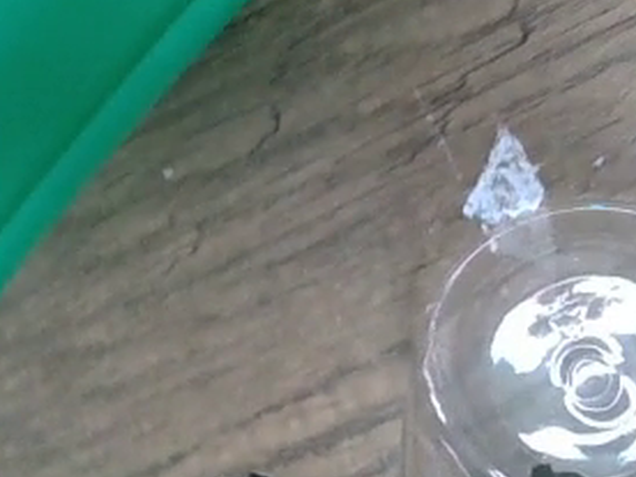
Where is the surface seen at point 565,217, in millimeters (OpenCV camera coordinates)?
(43, -4, 155)

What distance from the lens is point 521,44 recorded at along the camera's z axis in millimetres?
148

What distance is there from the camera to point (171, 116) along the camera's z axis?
0.162 metres

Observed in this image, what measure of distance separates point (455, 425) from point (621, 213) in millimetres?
50

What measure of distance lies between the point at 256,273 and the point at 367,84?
0.040 metres

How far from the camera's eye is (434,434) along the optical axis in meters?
0.171

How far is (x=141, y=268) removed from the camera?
17.1 cm

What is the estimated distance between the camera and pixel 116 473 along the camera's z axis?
184 mm

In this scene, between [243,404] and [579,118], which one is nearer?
[579,118]

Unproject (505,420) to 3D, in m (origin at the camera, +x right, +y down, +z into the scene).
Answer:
(0.035, 0.034, 0.168)

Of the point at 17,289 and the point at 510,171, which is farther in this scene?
the point at 17,289

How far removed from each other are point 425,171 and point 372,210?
12 mm

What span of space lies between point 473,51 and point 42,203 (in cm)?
7.3

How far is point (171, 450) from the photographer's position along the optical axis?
18.0cm

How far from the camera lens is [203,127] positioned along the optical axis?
0.161 meters

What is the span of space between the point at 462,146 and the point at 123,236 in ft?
0.210

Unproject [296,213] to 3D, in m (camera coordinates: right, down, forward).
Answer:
(-0.004, -0.005, 0.163)

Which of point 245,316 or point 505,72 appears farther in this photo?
point 245,316

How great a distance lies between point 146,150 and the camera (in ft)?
0.539

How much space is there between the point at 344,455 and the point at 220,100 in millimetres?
71

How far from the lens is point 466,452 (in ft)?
0.560
